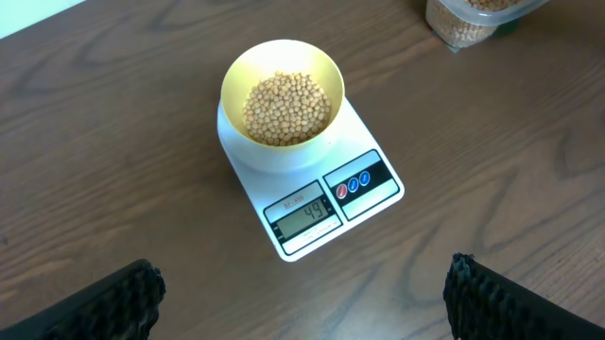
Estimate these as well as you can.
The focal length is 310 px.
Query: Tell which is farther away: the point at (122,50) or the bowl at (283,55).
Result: the point at (122,50)
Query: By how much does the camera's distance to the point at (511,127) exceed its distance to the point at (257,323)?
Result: roughly 0.058m
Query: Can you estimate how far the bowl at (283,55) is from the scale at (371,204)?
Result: roughly 0.185m
